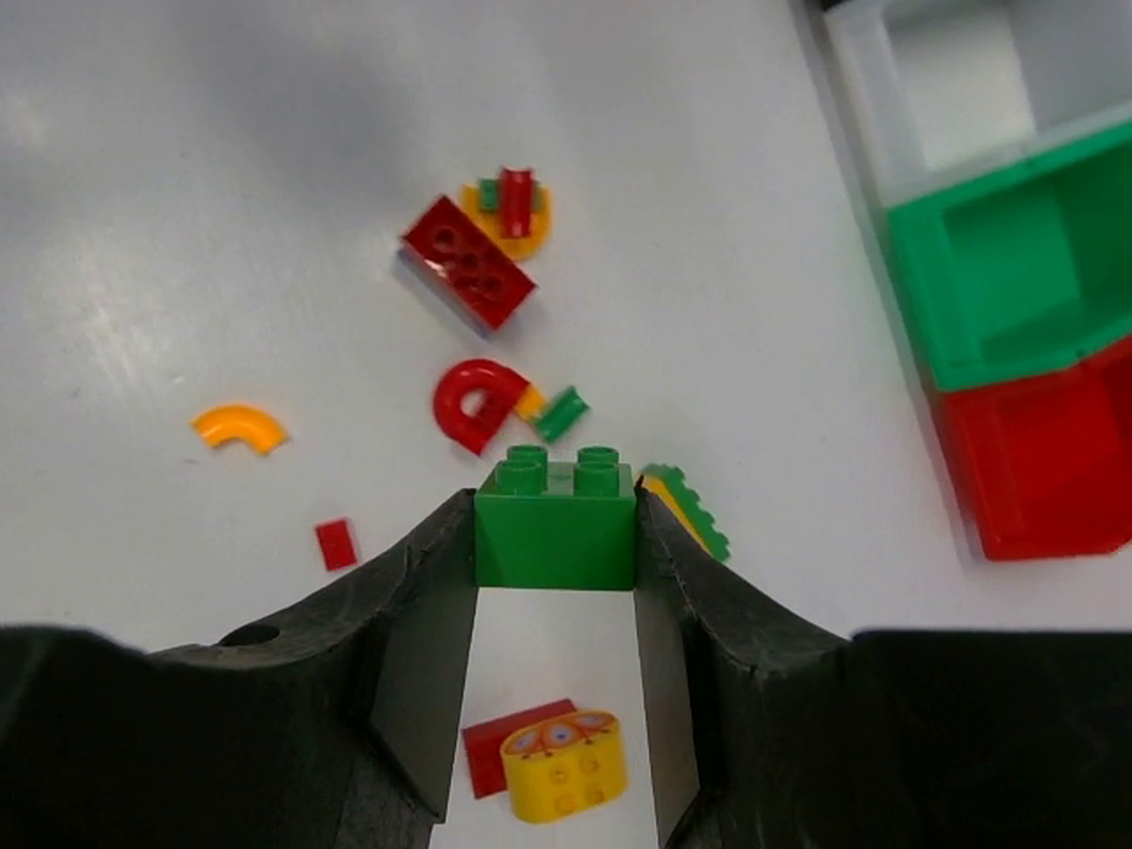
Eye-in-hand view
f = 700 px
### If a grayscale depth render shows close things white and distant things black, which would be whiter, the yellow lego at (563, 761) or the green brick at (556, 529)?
The green brick.

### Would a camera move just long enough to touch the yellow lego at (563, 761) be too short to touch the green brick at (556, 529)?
No.

